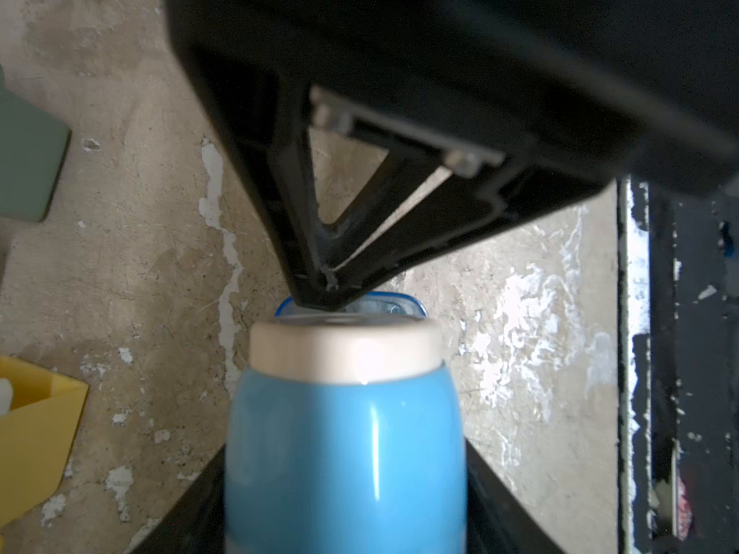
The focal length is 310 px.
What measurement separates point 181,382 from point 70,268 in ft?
0.26

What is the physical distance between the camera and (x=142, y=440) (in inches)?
5.52

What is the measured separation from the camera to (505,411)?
140 mm

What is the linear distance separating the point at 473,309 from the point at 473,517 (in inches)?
3.17

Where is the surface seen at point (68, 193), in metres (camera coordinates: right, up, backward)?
(-0.152, 0.039, -0.146)

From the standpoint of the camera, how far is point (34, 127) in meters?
0.13

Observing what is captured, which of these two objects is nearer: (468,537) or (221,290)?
(468,537)

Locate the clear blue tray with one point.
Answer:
(410, 303)

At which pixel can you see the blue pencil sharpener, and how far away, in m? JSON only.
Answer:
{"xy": [346, 432], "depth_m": 0.054}

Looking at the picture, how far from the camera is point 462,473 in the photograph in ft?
0.23

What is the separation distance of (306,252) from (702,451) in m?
0.18

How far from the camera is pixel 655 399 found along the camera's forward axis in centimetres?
14.2

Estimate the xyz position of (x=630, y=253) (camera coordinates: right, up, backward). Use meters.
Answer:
(0.113, 0.010, -0.143)

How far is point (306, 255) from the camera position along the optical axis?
7.8 cm

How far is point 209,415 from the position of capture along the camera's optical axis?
14.1cm

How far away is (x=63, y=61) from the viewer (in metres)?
0.15

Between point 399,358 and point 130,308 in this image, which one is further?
point 130,308

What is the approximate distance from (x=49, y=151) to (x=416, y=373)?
19.2 cm
